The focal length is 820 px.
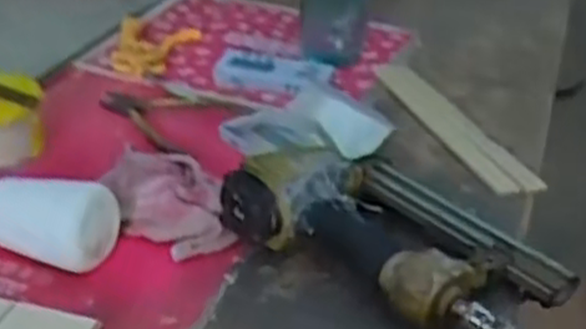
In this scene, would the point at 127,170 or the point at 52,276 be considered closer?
the point at 52,276

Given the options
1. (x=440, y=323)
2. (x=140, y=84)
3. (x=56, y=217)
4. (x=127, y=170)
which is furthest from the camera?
(x=140, y=84)

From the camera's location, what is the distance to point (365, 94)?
2.950ft

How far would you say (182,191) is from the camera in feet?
2.12

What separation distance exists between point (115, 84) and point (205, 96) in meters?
0.10

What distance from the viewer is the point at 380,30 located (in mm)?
1028

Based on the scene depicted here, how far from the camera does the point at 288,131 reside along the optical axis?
2.617ft

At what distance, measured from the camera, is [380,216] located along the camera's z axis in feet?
2.10

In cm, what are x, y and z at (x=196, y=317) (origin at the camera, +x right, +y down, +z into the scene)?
(-6.7, 10.6, 57.0)

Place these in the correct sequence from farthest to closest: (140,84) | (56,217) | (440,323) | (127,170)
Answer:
1. (140,84)
2. (127,170)
3. (56,217)
4. (440,323)

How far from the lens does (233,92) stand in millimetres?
869

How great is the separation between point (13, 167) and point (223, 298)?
9.88 inches

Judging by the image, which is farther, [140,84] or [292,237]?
[140,84]

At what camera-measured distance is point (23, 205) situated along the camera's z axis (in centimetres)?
60.2

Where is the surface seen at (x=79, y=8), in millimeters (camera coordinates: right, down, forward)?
(-260, -191, 1010)

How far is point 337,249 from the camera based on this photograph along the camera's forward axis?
0.60 m

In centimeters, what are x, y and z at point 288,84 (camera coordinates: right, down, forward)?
(-0.4, -8.5, 86.2)

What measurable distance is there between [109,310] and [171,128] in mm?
258

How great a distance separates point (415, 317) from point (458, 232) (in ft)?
0.37

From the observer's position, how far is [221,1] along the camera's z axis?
3.569ft

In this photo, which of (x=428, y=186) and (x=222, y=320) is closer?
(x=222, y=320)

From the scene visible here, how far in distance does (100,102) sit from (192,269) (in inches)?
11.31

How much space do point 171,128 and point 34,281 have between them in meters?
0.23
